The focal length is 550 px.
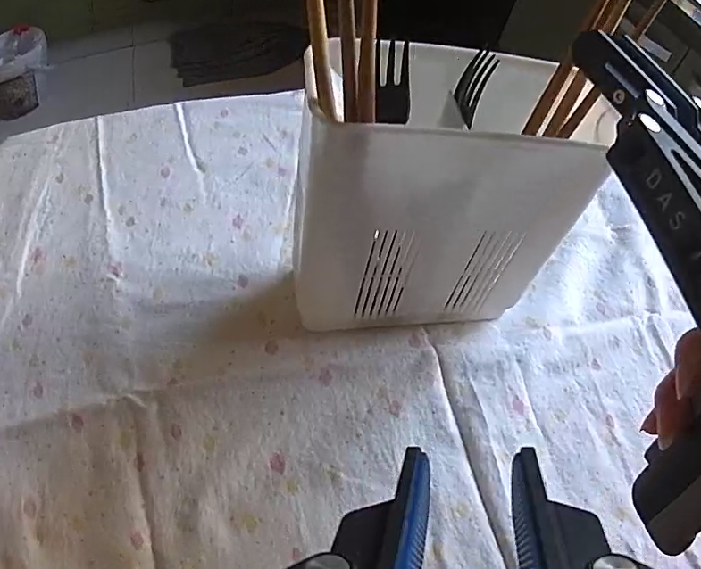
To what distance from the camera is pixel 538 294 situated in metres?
0.360

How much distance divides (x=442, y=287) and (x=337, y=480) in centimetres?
11.8

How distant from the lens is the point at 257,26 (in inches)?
70.73

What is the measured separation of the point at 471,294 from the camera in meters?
0.308

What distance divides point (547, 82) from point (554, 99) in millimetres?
10

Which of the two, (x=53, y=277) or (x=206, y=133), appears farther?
(x=206, y=133)

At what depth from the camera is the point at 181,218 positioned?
36.2cm

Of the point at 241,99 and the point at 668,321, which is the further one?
the point at 241,99

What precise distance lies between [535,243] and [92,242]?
0.914 feet

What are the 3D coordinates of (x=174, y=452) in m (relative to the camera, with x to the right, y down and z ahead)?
(-0.096, 0.085, 0.271)

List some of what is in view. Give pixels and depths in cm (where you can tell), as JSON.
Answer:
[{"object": "white slotted utensil holder", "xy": [438, 210], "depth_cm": 24.0}, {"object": "lined bin", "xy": [10, 68]}, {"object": "cloth-covered table", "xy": [162, 371], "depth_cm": 29.7}]

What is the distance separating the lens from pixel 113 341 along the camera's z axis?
303mm

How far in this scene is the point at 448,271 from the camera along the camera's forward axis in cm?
28.4

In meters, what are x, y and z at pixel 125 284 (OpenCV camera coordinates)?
(-0.143, -0.003, 0.327)

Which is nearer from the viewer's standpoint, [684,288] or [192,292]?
[684,288]

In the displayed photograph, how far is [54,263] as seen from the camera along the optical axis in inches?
12.98

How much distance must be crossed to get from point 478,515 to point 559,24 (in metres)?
0.888

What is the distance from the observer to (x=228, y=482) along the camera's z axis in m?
0.267
